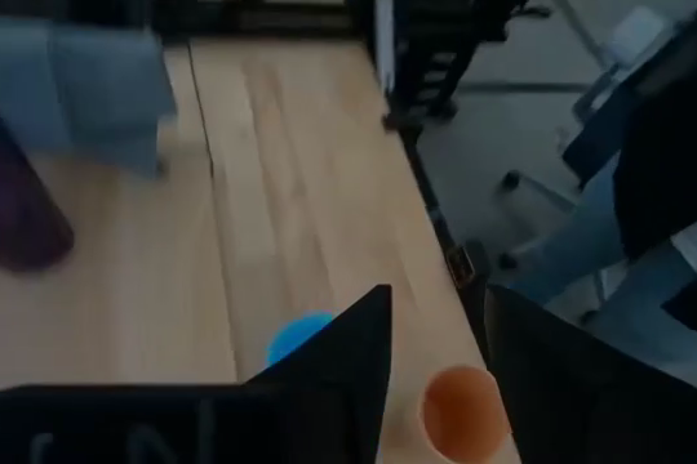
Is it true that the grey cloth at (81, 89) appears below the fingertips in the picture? No.
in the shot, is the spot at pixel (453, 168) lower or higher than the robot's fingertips Higher.
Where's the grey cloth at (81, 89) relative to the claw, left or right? Left.
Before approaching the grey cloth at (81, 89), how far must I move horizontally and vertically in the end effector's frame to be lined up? 10.9 inches to the left, then 2.1 inches up.
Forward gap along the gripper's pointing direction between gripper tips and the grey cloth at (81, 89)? 10.3 inches.
